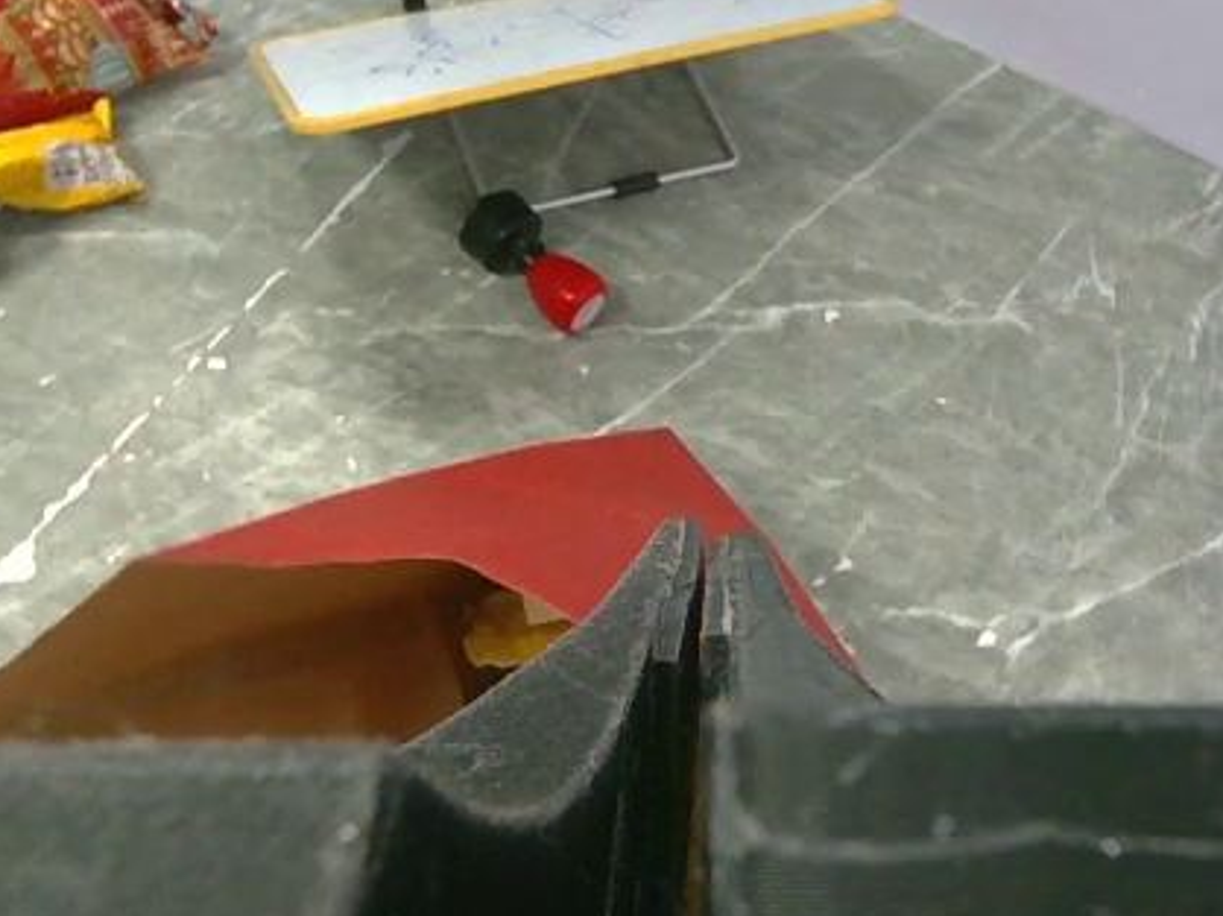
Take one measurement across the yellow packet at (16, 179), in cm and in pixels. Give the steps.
Real span ~ 3.7 cm
Opposite edges: (3, 131), (24, 207)
Span in pixels = sqrt((24 - 3)**2 + (207 - 131)**2) = 79 px
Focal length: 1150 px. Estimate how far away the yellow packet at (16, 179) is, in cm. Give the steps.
Distance from the camera = focal length * real span / span in pixels = 1150 * 3.7 / 79 = 53.9 cm
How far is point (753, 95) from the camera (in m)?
0.713
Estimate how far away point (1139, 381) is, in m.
0.654
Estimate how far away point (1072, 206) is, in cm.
71.5
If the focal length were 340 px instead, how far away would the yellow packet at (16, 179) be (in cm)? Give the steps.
Distance from the camera = focal length * real span / span in pixels = 340 * 3.7 / 79 = 15.9 cm
